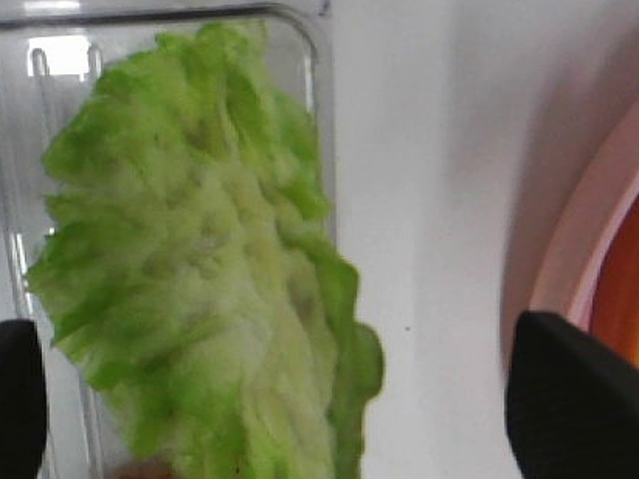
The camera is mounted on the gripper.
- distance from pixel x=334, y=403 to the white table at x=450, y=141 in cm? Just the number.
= 9.1
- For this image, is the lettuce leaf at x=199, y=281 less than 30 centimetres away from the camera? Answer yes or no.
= yes
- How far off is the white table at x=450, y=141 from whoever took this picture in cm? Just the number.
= 17.4
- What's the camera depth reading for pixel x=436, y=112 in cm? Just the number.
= 17.1
